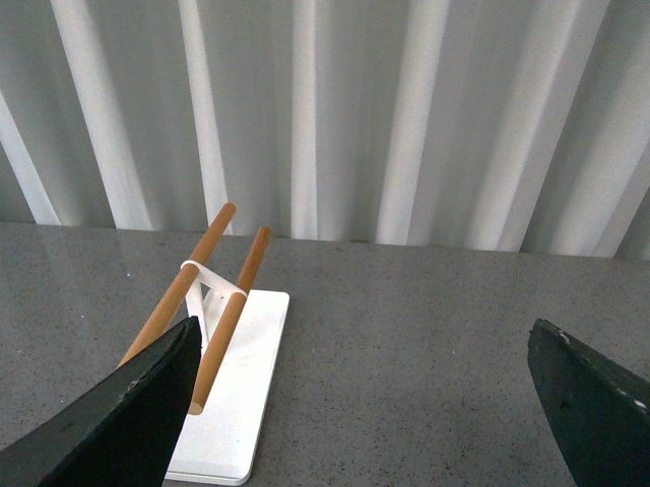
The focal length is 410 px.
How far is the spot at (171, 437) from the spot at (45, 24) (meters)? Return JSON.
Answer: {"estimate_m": 0.693}
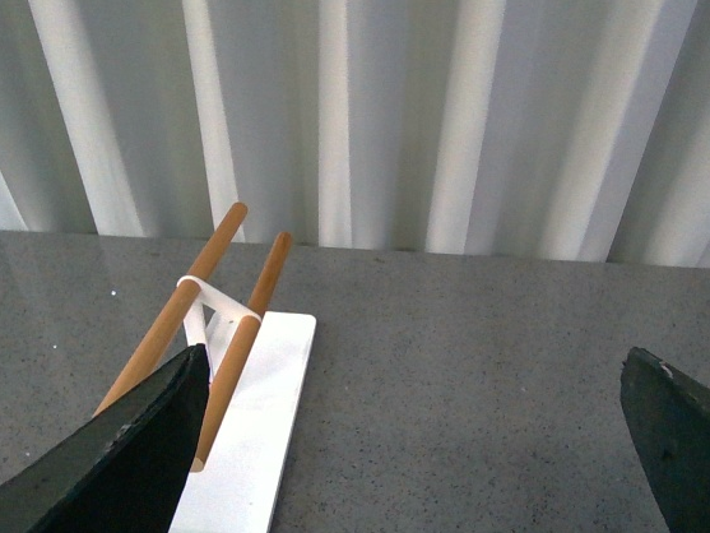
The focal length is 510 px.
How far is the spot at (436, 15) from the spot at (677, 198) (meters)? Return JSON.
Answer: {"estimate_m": 0.386}
